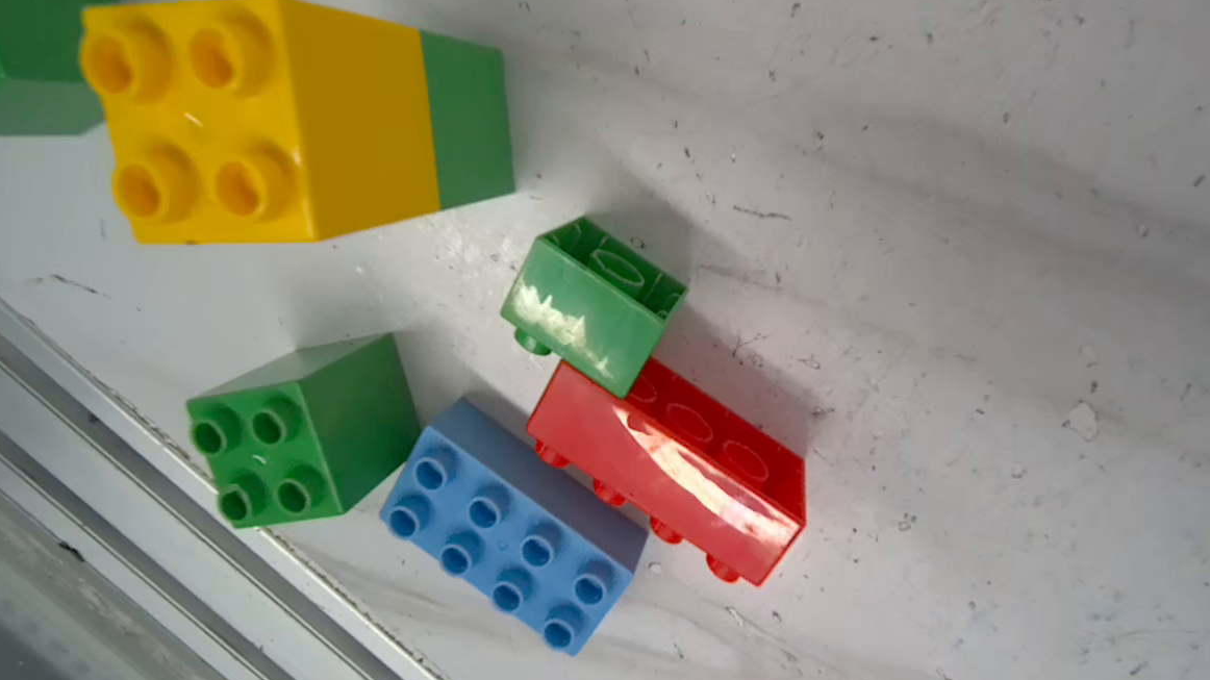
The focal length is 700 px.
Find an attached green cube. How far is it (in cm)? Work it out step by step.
Pixel: (589, 303)
Endpoints: (523, 265), (659, 340)
Size in the image = √((659 − 523)² + (340 − 265)²) = 155 px
Physical size ≈ 3.1 cm
Depth = focal length × physical size / size in the image = 700 × 3.1 / 155 = 14.0 cm
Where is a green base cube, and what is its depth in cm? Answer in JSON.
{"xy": [464, 69], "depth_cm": 14.7}
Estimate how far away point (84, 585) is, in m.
0.232
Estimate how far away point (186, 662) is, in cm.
23.4
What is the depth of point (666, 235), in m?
0.171
